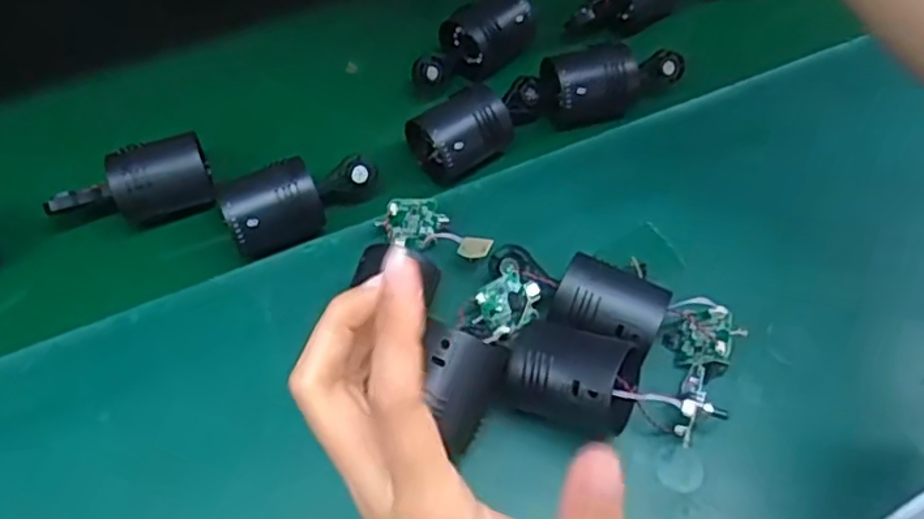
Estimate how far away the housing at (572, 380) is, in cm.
45.1
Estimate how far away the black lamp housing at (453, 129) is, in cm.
57.5
